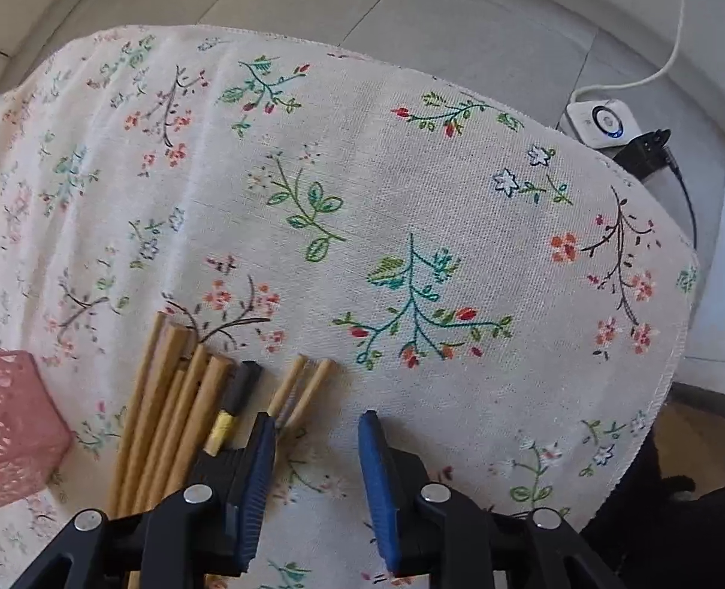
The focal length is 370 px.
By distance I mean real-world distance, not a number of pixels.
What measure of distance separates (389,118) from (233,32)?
0.11 m

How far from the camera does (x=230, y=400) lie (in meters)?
0.13

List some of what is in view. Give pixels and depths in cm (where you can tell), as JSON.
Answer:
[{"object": "floral tablecloth", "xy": [384, 190], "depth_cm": 12.6}, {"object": "loose chopsticks", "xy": [168, 417], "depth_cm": 13.2}, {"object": "yellow band", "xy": [220, 431]}]

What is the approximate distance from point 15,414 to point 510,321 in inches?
9.07

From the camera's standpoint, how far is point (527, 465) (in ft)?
0.36

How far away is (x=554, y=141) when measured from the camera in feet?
0.39

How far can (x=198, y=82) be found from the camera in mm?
142

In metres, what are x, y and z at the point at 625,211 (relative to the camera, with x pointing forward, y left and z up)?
(0.111, -0.100, 0.034)

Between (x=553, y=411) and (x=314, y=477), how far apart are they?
0.292ft

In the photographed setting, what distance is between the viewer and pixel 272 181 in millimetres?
132

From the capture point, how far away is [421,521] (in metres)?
0.07

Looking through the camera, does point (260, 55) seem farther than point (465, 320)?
Yes

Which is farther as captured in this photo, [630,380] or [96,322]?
[96,322]

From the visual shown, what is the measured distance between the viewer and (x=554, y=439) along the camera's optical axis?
0.11 metres

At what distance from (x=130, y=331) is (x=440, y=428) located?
133mm

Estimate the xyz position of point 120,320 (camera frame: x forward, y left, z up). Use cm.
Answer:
(14.0, 10.8, -0.9)

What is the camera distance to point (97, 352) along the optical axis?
141 mm

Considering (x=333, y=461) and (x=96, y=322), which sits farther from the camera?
(x=96, y=322)
